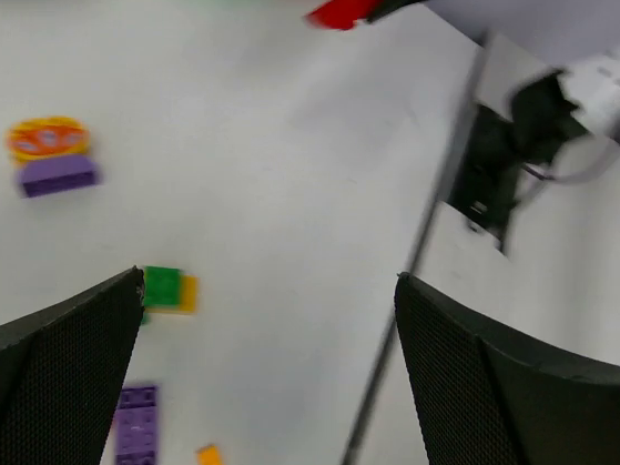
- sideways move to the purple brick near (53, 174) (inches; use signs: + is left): +7.5
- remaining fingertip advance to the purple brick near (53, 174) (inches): 7.1
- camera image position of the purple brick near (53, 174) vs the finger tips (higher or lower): higher
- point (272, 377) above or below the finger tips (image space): below
